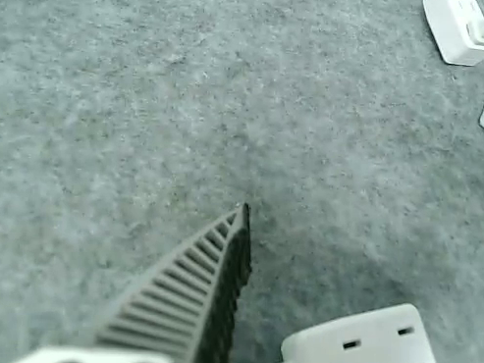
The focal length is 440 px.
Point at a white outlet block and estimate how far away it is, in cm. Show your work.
Position in the image: (362, 348)
Edges: (284, 340), (428, 340)
Apparent span = 428 - 284 = 144 px
True span ≈ 5.1 cm
Distance from the camera = focal length * true span / apparent span = 440 * 5.1 / 144 = 15.6 cm
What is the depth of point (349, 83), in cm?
24.0
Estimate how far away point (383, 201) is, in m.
0.204
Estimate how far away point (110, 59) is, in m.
0.195
